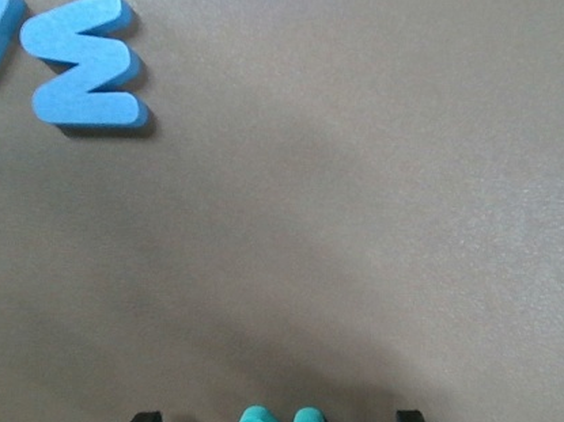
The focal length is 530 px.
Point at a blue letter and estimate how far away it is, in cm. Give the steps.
Pixel: (64, 35)
Opposite edges: (72, 1), (92, 126)
Apparent size = √((92 - 72)² + (126 - 1)²) = 127 px
Real size ≈ 3.6 cm
Distance = focal length × real size / apparent size = 530 × 3.6 / 127 = 15.0 cm
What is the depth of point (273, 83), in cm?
15.4
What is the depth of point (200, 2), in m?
0.154
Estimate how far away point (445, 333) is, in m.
0.156
